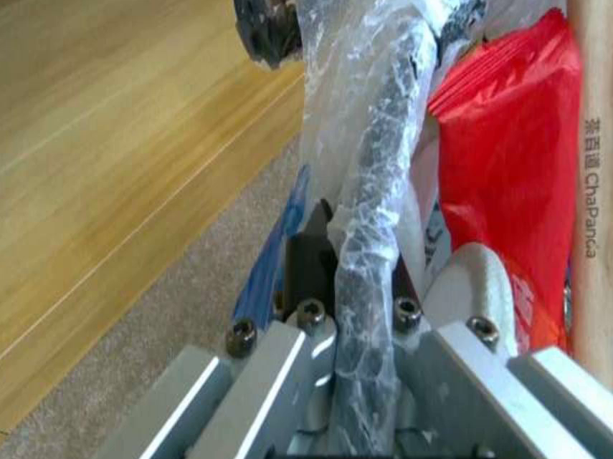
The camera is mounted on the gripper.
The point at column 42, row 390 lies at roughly 32.6 centimetres from the camera.
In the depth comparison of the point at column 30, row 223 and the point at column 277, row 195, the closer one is the point at column 30, row 223.
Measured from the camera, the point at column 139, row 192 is 33.6 centimetres away.
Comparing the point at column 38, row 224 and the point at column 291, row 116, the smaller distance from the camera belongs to the point at column 38, row 224.
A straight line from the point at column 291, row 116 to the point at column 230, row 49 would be 10.0 centimetres long.
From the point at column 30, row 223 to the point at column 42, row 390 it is 12.1 centimetres.
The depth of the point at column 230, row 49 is 43.6 centimetres.
